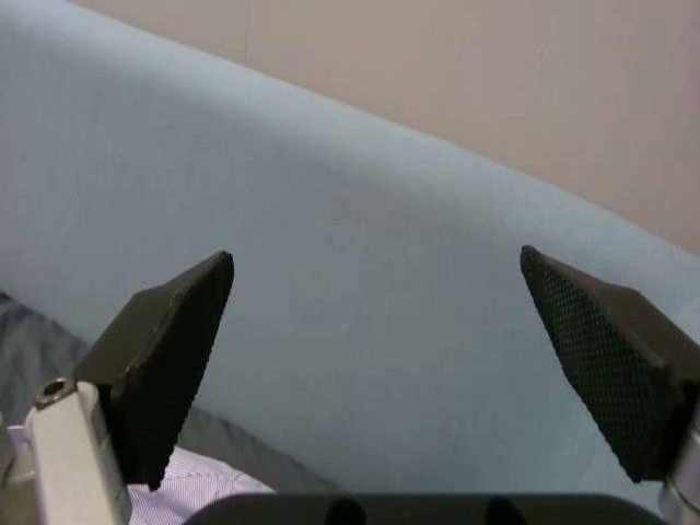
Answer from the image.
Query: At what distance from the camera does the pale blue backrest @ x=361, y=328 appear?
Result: I'd estimate 46.4 cm.
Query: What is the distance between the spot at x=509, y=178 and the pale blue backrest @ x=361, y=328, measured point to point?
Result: Around 23.1 cm.
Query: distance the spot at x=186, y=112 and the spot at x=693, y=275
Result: Around 63.0 cm.
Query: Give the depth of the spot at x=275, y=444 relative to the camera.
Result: Around 55.1 cm.
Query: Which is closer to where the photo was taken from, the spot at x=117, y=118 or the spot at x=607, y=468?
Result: That would be the spot at x=607, y=468.
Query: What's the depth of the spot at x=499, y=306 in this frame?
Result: I'd estimate 41.1 cm.
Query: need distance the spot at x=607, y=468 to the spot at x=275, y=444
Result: My estimate is 42.9 cm.
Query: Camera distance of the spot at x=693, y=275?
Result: Looks like 39.5 cm.
